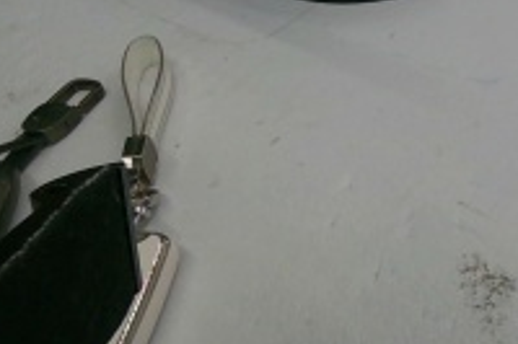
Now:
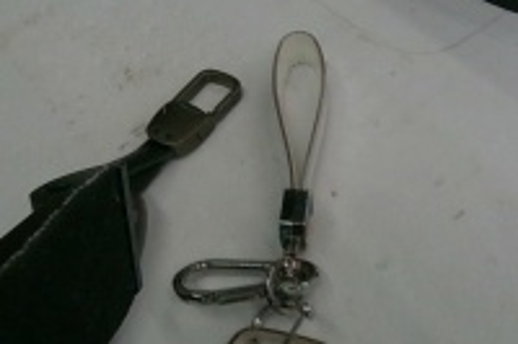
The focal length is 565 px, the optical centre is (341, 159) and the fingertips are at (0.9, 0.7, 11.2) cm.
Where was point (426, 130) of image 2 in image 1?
[250, 90]
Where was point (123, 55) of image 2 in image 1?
[7, 85]
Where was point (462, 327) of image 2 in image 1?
[275, 212]
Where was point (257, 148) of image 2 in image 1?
[116, 127]
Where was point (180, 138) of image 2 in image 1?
[49, 125]
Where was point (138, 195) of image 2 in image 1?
[16, 174]
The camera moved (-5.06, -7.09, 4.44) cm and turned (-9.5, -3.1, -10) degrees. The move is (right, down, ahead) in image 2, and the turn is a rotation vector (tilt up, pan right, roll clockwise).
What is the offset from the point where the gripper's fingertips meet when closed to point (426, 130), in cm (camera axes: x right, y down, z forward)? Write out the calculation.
In image 1: (250, 90)
Lens distortion: small
Without the rotation = (250, 90) rotated by (9.5, 3.1, 10) degrees = (300, -19)
Disparity in y = -19 − 130 = -149 px
Pixels from centre = -19 − 159 = -178 px
Depth = (focal length × move down − pixels from centre × move ahead) / disparity = (565 × (-7.09) − (-178) × 4.44) / (-149) = (-4005.85 − (-790.32)) / (-149) = -3215.53 / (-149) = 21.6 cm
Right of the camera = (x − centre x) × depth / focal length = (426 − 341) × 21.6 / 565 = 3.2 cm
Down from the camera = (y − centre y) × depth / focal length = (130 − 159) × 21.6 / 565 = -1.1 cm
From the fingertips = (right, down, depth) − fingertips = (3.2, -1.1, 21.6) − (0.9, 0.7, 11.2) = (2.3, -1.8, 10.4) cm
Between the fingers? no
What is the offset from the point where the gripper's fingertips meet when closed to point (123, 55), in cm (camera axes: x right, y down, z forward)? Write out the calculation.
In image 1: (7, 85)
Lens distortion: small
Without the rotation = (7, 85) rotated by (9.5, 3.1, 10) degrees = (59, -65)
Disparity in y = -65 − 55 = -120 px
Pixels from centre = -65 − 159 = -224 px
Depth = (focal length × move down − pixels from centre × move ahead) / disparity = (565 × (-7.09) − (-224) × 4.44) / (-120) = (-4005.85 − (-994.56)) / (-120) = -3011.29 / (-120) = 25.1 cm
Right of the camera = (x − centre x) × depth / focal length = (123 − 341) × 25.1 / 565 = -9.7 cm
Down from the camera = (y − centre y) × depth / focal length = (55 − 159) × 25.1 / 565 = -4.6 cm
From the fingertips = (right, down, depth) − fingertips = (-9.7, -4.6, 25.1) − (0.9, 0.7, 11.2) = (-10.6, -5.3, 13.9) cm
Between the fingers? no
